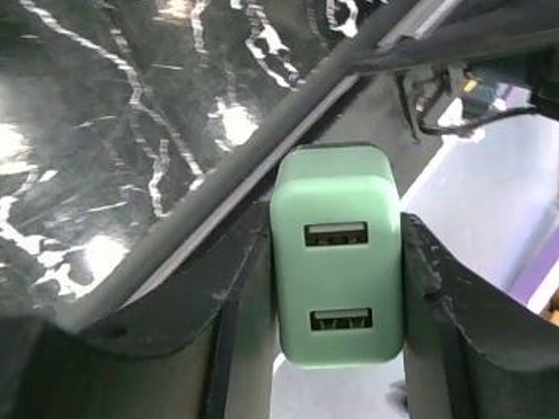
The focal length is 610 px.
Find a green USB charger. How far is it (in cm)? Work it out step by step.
Location: (335, 203)
Edges: (331, 144), (342, 367)
Apparent span = √((342 - 331)² + (367 - 144)²) = 223 px
Physical span ≈ 4.7 cm
Distance = focal length × physical span / apparent span = 610 × 4.7 / 223 = 12.9 cm
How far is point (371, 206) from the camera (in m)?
0.120
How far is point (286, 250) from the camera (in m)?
0.120
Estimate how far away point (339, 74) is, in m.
0.407
